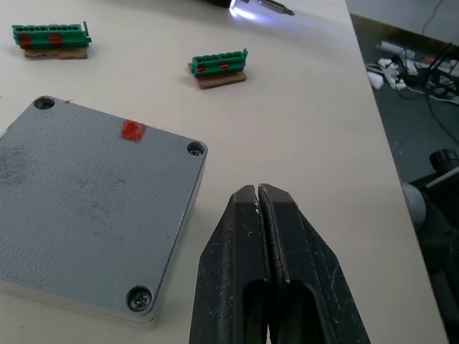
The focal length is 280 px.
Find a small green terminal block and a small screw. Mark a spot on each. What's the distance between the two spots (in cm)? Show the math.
Small green terminal block: at (228, 62), depth ~ 22.7 cm
Small screw: at (139, 297), depth ~ 8.7 cm
Difference in the image plane ~ 13.0 cm
Depth difference = 22.7 - 8.7 = 14.0 cm
Distance = sqrt(difference in the image plane**2 + depth difference**2) = sqrt(13.0**2 + 14.0**2) = 19.1 cm
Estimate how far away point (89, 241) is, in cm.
9.1
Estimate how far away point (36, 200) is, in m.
0.09
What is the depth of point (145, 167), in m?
0.11
